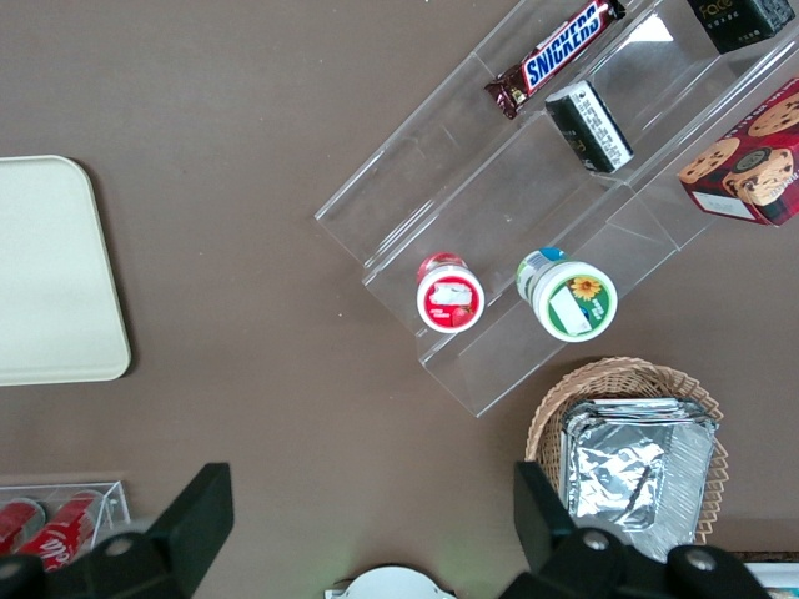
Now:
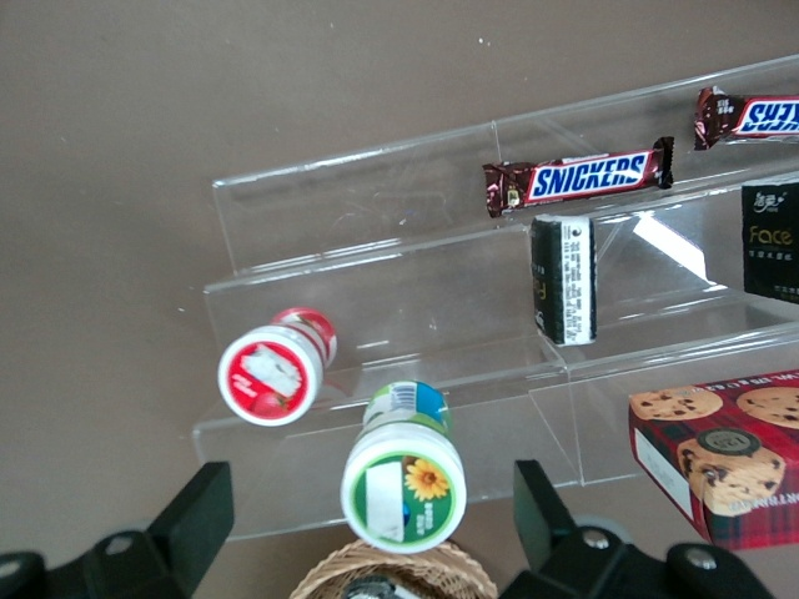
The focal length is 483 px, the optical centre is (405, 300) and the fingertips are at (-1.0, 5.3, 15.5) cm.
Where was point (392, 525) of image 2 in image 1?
[581, 324]
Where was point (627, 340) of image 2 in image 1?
[656, 139]
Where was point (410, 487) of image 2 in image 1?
[578, 296]
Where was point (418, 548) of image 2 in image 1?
[601, 329]
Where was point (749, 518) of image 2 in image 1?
[786, 195]
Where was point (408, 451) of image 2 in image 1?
[566, 277]
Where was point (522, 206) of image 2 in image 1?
[528, 98]
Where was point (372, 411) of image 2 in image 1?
[523, 281]
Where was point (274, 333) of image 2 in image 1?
[438, 272]
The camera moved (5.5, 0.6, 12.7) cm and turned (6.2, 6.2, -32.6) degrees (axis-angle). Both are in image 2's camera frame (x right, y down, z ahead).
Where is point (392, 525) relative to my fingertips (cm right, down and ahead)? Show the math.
In image 1: (581, 324)
Lens distortion: small
Corrected for the turn = (581, 324) rotated by (-6.2, -6.2, 32.6) degrees = (475, 449)
Parallax in x = 475 - 392 = 83 px
Pixels from centre = 475 - 405 = 70 px
Depth = (focal length * move right - pixels from centre * move ahead) / parallax = (483 * 5.5 - 70 * 12.7) / 83 = (2656.5 - 889) / 83 = 1767.5 / 83 = 21.3 cm
Right of the camera ≈ -0.6 cm
Down from the camera ≈ 10.1 cm
Offset = (right, down, depth) - fingertips = (-0.6, 10.1, 21.3) - (-1.0, 5.3, 15.5) = (0.4, 4.8, 5.8) cm
Would closing now pinch that exact spot? no
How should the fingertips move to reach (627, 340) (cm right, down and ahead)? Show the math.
In image 1: (656, 139)
Lens distortion: small
Corrected for the turn = (656, 139) rotated by (-6.2, -6.2, 32.6) degrees = (622, 334)
Parallax in y = 334 - 340 = -6 px, too small to triangulate
Depth ≈ 33.9 cm
Right of the camera = (x - centre x) * depth / focal length = (627 - 405) * 33.9 / 483 = 15.6 cm
Down from the camera = (y - centre y) * depth / focal length = (340 - 300) * 33.9 / 483 = 2.8 cm
Offset = (right, down, depth) - fingertips = (15.6, 2.8, 33.9) - (-1.0, 5.3, 15.5) = (16.6, -2.5, 18.4) cm
Would closing now pinch that exact spot? no
